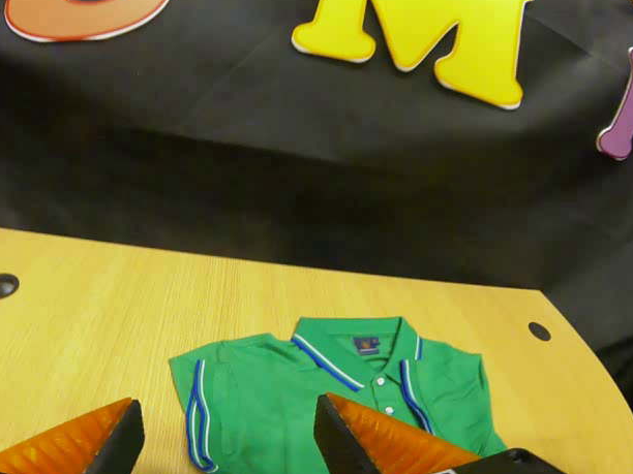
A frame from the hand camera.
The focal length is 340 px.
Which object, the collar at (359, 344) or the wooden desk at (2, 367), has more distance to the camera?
the collar

